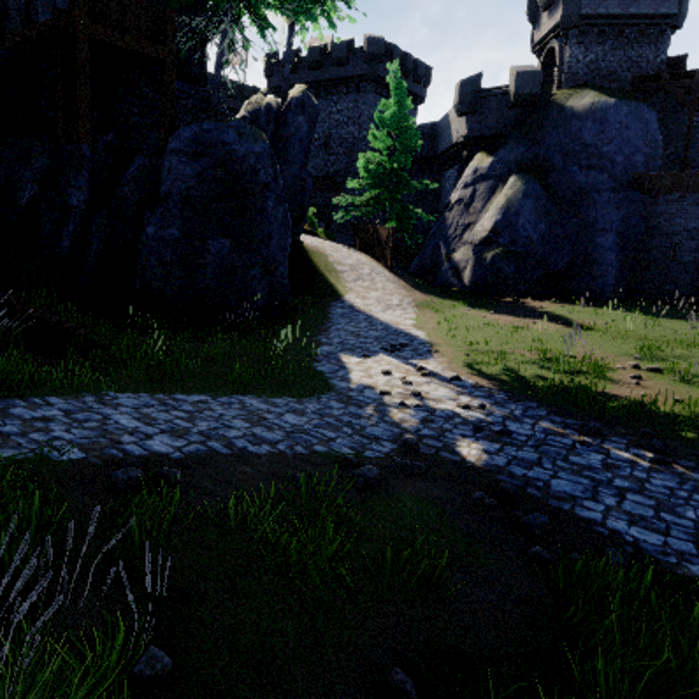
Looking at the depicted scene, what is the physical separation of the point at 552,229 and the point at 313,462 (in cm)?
2367

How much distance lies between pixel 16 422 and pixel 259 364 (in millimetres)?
6822

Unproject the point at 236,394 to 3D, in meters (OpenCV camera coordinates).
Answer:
(-2.08, 0.80, 10.04)

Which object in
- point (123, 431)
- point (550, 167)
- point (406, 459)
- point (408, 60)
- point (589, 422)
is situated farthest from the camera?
point (408, 60)

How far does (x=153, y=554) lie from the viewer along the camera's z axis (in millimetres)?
4416

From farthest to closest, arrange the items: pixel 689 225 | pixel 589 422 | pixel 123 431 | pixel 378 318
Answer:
pixel 689 225, pixel 378 318, pixel 589 422, pixel 123 431

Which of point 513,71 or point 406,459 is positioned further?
point 513,71

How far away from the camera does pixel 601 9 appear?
30014 mm

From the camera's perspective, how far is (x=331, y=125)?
46873 mm

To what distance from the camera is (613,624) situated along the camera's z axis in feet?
16.3

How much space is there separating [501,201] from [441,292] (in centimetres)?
588

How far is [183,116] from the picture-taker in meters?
19.5

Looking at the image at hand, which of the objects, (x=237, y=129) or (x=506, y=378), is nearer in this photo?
(x=506, y=378)

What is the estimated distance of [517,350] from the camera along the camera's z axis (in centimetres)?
1637

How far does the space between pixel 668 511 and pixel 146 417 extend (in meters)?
6.74

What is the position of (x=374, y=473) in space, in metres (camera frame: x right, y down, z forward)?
(0.27, 1.50, 7.10)

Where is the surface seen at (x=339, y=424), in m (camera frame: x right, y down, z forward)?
(-0.20, 1.20, 9.33)

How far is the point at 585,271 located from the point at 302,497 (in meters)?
24.8

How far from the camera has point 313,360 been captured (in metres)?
13.7

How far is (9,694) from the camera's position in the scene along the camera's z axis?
300 centimetres

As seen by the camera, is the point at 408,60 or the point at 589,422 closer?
the point at 589,422

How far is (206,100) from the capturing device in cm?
2048

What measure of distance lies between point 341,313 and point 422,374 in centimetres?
811
